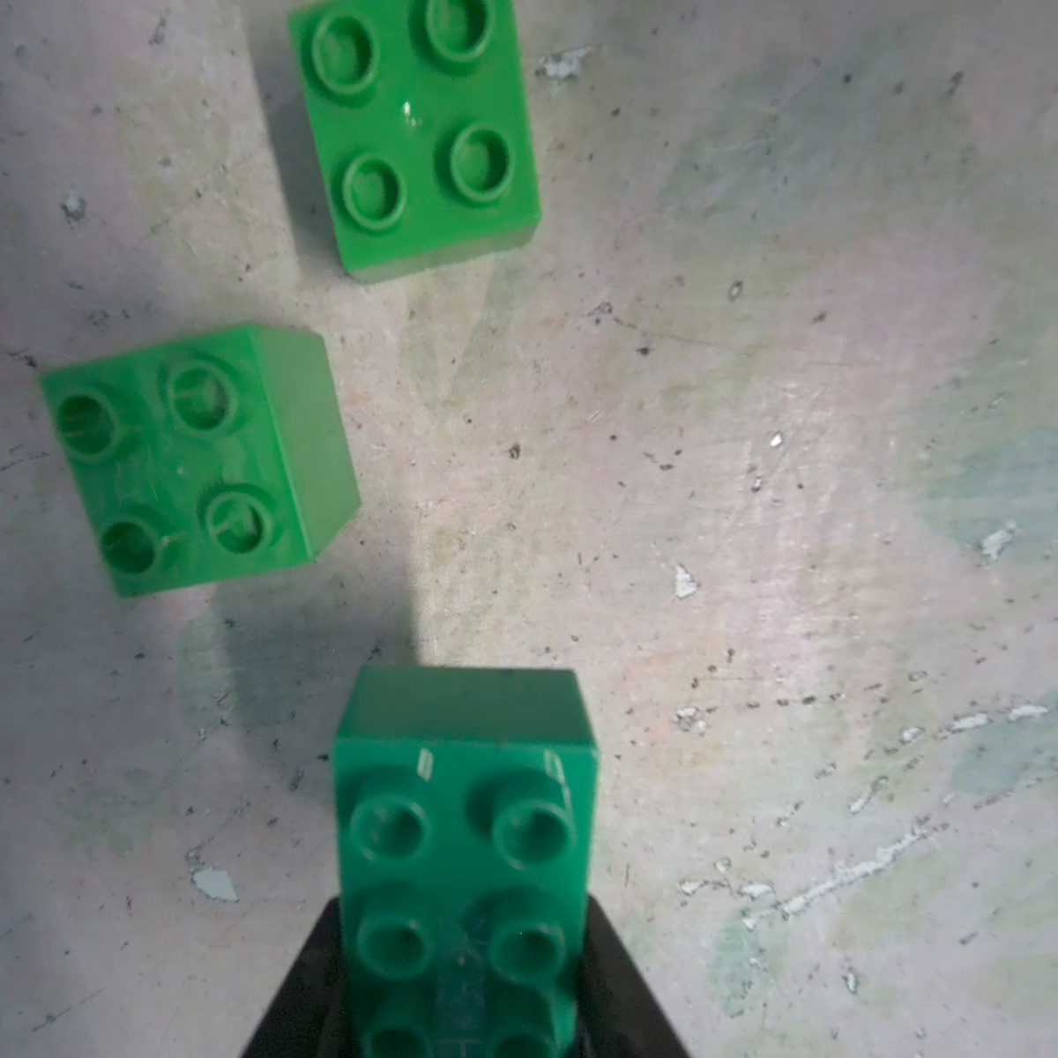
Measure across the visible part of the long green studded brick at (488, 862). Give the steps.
Actual span ≈ 3.1 cm
Edges: (339, 862), (588, 862)
Span in pixels = 588 − 339 = 249 px
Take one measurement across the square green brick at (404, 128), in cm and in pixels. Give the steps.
Actual span ≈ 3.0 cm
Edges: (316, 148), (524, 102)
Span in pixels = √((524 − 316)² + (148 − 102)²) = 213 px
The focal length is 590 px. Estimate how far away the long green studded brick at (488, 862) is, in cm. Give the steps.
Distance from the camera = focal length × actual span / span in pixels = 590 × 3.1 / 249 = 7.3 cm
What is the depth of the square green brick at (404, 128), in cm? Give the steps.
Distance from the camera = focal length × actual span / span in pixels = 590 × 3.0 / 213 = 8.3 cm
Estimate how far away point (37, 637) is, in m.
0.131
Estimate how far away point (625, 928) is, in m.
0.151
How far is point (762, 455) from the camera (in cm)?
11.4
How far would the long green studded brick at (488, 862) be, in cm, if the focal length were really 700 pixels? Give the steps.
Distance from the camera = focal length × actual span / span in pixels = 700 × 3.1 / 249 = 8.7 cm
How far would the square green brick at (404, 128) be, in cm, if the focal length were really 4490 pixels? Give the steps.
Distance from the camera = focal length × actual span / span in pixels = 4490 × 3.0 / 213 = 63.2 cm
